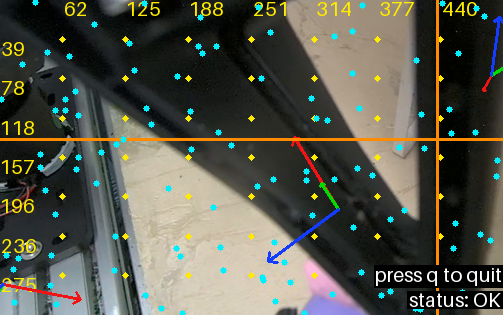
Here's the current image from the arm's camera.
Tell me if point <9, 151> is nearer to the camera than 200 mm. no
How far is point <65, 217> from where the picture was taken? around 355 mm
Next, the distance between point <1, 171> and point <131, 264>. around 120 mm
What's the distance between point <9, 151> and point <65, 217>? around 60 mm
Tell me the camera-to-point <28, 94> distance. around 348 mm
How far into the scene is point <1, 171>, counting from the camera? around 360 mm
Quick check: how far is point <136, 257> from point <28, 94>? around 140 mm
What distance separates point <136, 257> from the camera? around 330 mm
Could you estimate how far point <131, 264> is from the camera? around 329 mm
